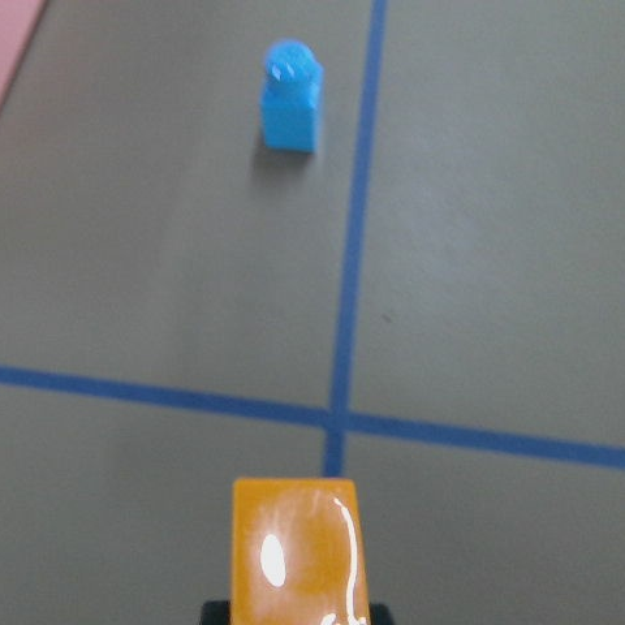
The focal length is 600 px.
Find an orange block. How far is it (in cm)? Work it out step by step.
Position in the image: (294, 511)
Edges: (233, 552), (362, 552)
Size in the image = 362 − 233 = 129 px
True size ≈ 3.1 cm
Distance from the camera = focal length × true size / size in the image = 600 × 3.1 / 129 = 14.4 cm
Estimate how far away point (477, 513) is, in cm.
27.5
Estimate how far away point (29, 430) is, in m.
0.31
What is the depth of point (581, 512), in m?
0.27
